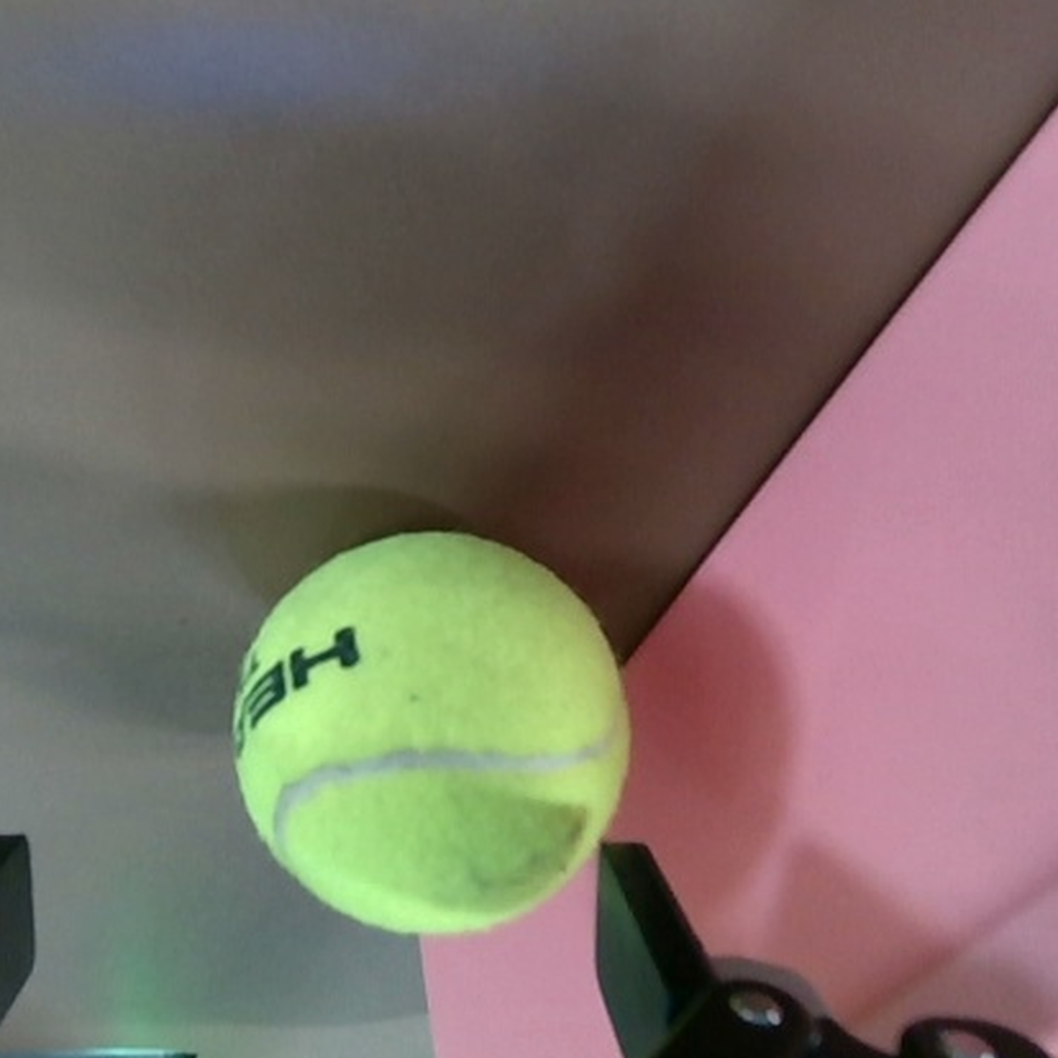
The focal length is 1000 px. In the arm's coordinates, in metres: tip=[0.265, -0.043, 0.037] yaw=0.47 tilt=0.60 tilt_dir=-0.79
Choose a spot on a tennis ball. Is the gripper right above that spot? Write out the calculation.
Tennis ball: pixel (429, 705)
Where the gripper would land: (322, 866)
Gap right in the picture ~ 0.018 m
Gap up in the picture ~ 0.037 m
Picture right, in the arm's axes = (cos(yaw), sin(yaw)) = (cos(0.47), sin(0.47)) = (0.892, 0.453)
Picture up, in the arm's axes = (-sin(yaw), cos(yaw)) = (-0.453, 0.892)
Move = gap right * picture right + gap up * picture up = 0.018 * (0.892, 0.453) + 0.037 * (-0.453, 0.892) = (-0.001, 0.041) m
Target = tip + move = (0.265, -0.043) + (-0.001, 0.041) = (0.264, -0.002) m
Length of the move = sqrt((-0.001)**2 + 0.041**2) = 0.041 m
Lined up (within 0.02 m)? 0.041 >= 0.02, so no
